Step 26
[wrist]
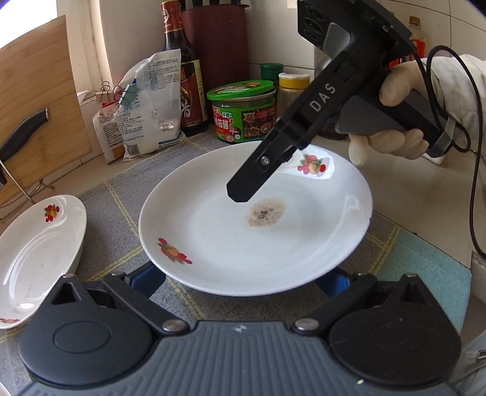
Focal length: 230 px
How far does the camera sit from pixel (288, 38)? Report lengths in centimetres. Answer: 30.2
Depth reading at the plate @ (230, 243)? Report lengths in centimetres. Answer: 15.8
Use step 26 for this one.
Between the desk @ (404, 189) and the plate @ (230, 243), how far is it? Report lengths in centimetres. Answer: 22.9
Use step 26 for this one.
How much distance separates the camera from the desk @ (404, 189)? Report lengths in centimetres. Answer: 23.1
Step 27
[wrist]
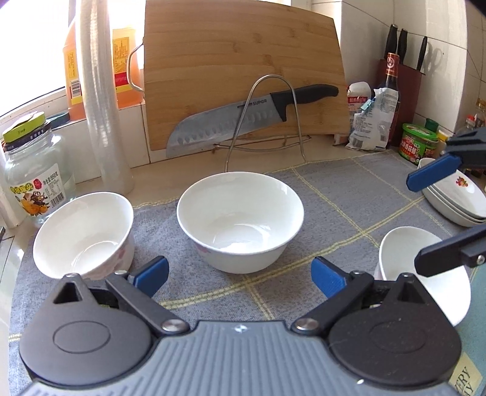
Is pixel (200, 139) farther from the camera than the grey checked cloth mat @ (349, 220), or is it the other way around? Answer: pixel (200, 139)
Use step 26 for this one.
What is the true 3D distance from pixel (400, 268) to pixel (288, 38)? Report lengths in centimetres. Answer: 36.9
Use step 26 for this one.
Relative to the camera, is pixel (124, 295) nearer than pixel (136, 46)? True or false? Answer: true
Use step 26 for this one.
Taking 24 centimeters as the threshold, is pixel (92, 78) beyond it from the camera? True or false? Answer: true
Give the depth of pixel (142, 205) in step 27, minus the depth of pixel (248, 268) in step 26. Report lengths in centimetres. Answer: 13.3
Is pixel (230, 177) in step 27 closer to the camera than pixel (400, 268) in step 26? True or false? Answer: false
